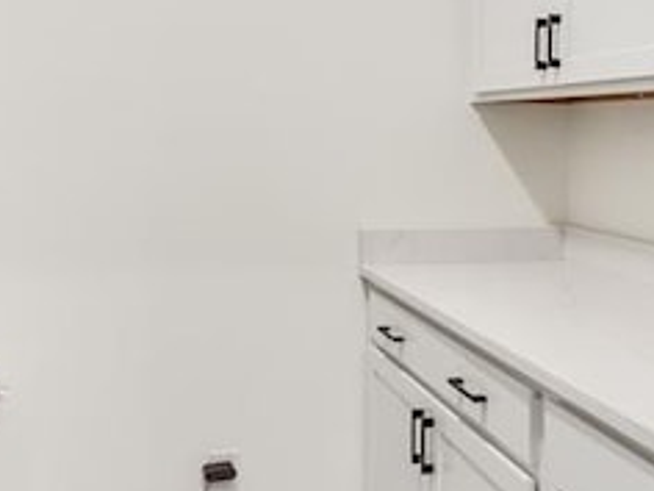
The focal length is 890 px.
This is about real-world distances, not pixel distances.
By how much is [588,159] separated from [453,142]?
37cm

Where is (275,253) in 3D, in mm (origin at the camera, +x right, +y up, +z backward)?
(-135, -14, -2317)

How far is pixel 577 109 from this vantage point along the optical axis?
2.46 metres

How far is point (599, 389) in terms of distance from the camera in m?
1.30

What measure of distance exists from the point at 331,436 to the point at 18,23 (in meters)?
1.32

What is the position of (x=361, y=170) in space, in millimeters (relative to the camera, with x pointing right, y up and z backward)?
(89, 203, -2343)

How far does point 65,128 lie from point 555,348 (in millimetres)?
1259

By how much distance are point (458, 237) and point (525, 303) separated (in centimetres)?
53

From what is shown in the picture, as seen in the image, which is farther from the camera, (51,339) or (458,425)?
(51,339)

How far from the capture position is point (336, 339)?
240 centimetres

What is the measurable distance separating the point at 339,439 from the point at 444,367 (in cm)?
68

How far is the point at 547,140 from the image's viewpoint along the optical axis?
248cm

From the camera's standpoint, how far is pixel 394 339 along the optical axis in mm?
2154

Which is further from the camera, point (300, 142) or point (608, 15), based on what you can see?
point (300, 142)

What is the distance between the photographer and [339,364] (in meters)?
2.41

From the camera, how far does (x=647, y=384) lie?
133 centimetres

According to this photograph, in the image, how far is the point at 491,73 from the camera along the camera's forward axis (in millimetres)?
2229

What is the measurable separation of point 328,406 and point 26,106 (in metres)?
1.09

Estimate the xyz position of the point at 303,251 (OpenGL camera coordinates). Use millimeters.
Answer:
(-64, -7, -2337)

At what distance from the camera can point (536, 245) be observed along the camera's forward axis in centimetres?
249
